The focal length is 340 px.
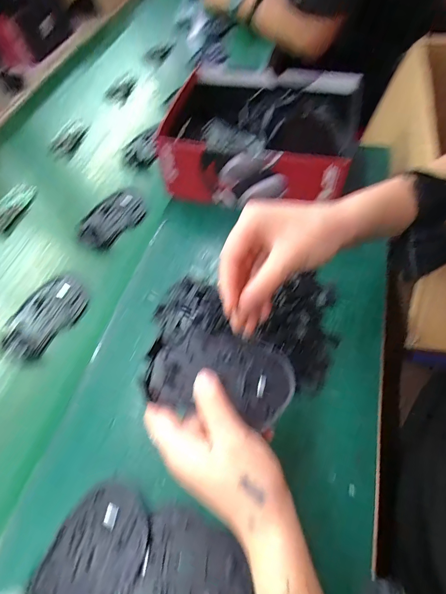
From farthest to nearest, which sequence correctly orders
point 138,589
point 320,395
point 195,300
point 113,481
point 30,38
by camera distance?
point 30,38 > point 195,300 > point 320,395 > point 113,481 > point 138,589

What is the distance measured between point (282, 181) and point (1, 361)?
1.278 ft

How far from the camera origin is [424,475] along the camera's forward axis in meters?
0.406

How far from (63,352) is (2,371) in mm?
65

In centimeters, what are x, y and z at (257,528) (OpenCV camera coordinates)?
(2.2, 14.9, 21.7)

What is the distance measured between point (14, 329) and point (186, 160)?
0.952 ft

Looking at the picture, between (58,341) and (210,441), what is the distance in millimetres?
240

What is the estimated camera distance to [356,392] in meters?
0.327

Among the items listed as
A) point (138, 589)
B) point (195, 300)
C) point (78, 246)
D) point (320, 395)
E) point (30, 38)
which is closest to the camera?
point (138, 589)

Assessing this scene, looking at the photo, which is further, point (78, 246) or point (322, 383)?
point (78, 246)

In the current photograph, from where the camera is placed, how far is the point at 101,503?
0.287m

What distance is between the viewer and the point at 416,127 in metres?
0.898

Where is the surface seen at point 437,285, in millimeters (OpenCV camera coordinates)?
(256, -14, 402)

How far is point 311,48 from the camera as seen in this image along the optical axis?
25.10 inches

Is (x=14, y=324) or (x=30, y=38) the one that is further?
(x=30, y=38)

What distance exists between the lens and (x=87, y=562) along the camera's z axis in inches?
10.54

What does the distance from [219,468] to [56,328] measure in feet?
0.881

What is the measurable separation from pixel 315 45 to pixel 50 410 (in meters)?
0.731

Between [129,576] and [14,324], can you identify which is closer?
[129,576]

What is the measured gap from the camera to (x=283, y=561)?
0.682ft

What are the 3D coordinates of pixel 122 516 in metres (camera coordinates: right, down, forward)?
(-0.084, 0.183, 0.281)

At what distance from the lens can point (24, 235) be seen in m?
0.487

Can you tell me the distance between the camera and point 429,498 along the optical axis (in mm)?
396
